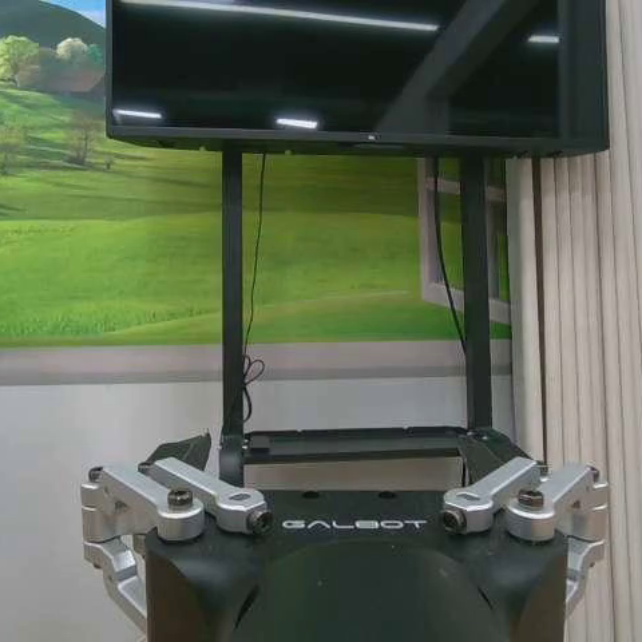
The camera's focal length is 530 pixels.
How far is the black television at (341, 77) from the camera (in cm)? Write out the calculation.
Actual span ~ 94.9 cm
Endpoints: (107, 77), (606, 77)
Span in pixels = 606 - 107 = 499 px
Distance = focal length * actual span / span in pixels = 530 * 94.9 / 499 = 100.8 cm
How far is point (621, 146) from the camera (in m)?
1.12
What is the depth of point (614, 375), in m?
1.09
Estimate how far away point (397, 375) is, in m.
1.21
